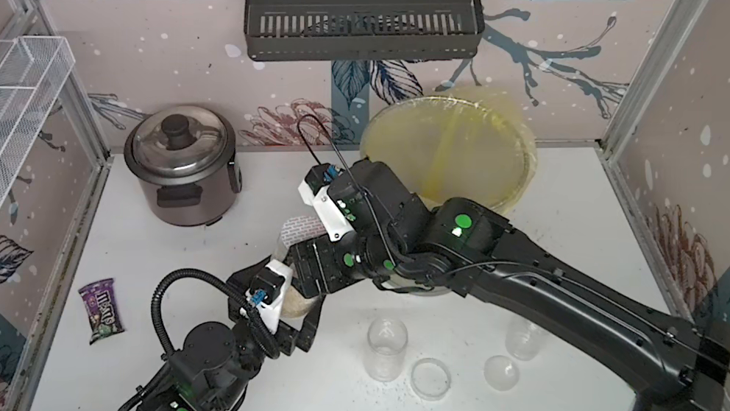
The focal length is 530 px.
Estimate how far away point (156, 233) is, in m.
1.096
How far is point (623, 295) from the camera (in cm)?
47.1
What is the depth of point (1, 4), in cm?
94.6
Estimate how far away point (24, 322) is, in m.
0.993
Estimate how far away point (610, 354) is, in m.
0.455
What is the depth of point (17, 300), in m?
0.987
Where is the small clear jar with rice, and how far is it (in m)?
(387, 336), 0.848 m
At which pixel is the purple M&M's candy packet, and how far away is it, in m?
(104, 319), 0.950 m
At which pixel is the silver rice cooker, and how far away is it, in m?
(182, 157), 0.994 m
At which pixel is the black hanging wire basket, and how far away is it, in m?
(392, 20), 1.084 m
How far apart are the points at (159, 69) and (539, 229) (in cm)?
84.9
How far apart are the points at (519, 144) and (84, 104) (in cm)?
90.1
